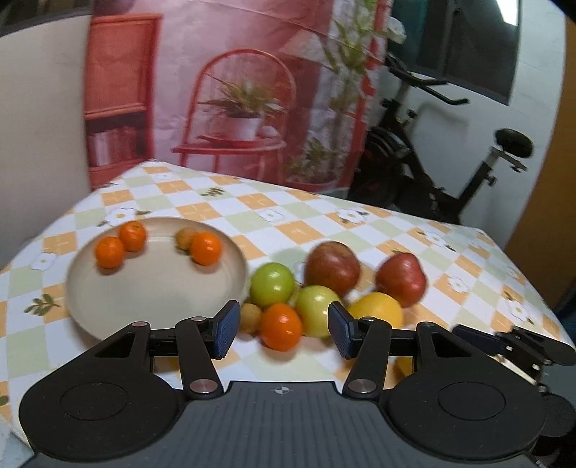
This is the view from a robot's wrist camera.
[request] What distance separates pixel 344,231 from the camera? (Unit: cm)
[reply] I'd say 43.1cm.
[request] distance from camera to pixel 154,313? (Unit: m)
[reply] It's 0.227m away.
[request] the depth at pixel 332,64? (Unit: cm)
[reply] It's about 93.4cm away.
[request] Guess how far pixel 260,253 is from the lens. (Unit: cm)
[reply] Somewhere near 34.1cm.
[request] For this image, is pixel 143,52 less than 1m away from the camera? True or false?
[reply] true
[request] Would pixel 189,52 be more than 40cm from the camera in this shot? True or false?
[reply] true
